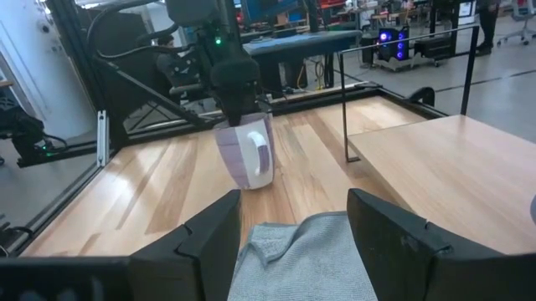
1. The mug, left of the hand or right of it? Answer in a sentence.
From the hand's current position, the mug is to the left.
2. After a 11cm push forward along its pointing axis, is the end effector still shy of the mug? Write 1 for yes and 0 for no.
1
